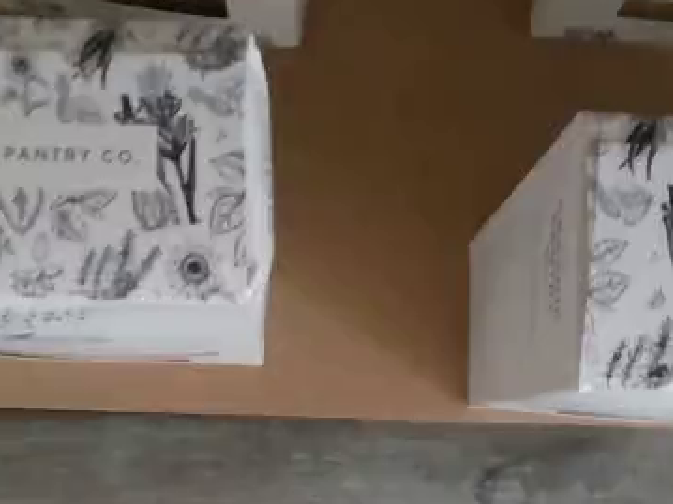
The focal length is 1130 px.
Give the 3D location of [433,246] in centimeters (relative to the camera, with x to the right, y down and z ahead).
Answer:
(3.8, -0.2, 44.1)

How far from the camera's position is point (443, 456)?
0.498 metres

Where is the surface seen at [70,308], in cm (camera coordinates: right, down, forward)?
(-6.2, 1.3, 26.1)

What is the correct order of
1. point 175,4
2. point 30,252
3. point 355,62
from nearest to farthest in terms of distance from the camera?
point 30,252 → point 175,4 → point 355,62

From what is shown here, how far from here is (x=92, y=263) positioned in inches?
9.89

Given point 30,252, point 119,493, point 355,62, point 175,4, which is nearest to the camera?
point 30,252

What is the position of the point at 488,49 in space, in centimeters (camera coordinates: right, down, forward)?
(5.9, -7.9, 45.4)

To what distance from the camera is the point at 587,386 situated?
0.252 meters

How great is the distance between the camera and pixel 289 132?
44.3cm

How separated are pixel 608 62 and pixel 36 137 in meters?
0.272

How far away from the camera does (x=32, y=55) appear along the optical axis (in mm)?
255

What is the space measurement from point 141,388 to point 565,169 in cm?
21.4

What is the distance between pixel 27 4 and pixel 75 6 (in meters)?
0.021

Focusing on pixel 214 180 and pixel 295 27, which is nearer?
pixel 214 180

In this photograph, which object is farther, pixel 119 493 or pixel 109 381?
pixel 119 493

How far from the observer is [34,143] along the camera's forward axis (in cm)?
25.2

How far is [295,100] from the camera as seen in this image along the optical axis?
1.460 feet

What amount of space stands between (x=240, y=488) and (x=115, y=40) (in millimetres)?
277

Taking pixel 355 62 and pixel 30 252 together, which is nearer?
pixel 30 252

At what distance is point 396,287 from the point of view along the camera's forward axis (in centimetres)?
43.8

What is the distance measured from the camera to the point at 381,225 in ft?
1.445

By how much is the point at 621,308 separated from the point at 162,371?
0.220 metres

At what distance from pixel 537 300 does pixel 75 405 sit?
0.677ft
